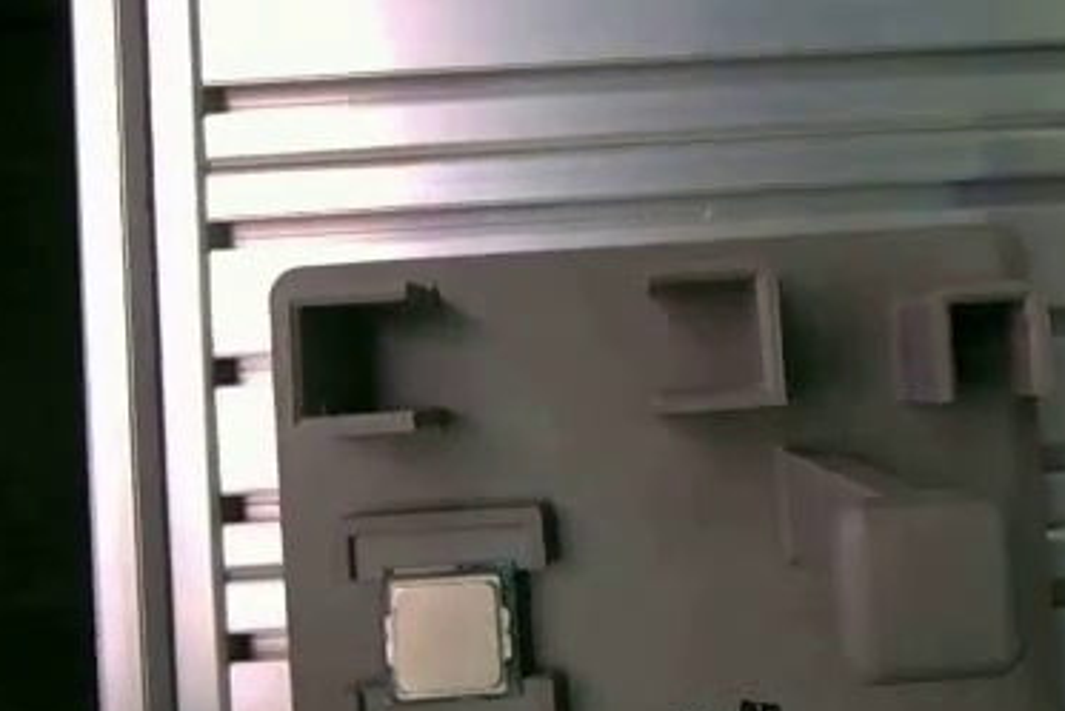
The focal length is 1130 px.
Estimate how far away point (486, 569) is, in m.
0.308
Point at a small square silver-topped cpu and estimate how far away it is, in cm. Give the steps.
Position in the image: (449, 641)
Edges: (386, 635), (512, 635)
Size in pixels = 512 - 386 = 126 px
Actual size: about 3.4 cm
Distance from the camera = focal length * actual size / size in pixels = 1130 * 3.4 / 126 = 30.5 cm
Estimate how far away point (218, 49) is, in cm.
33.0
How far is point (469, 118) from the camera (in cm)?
33.2
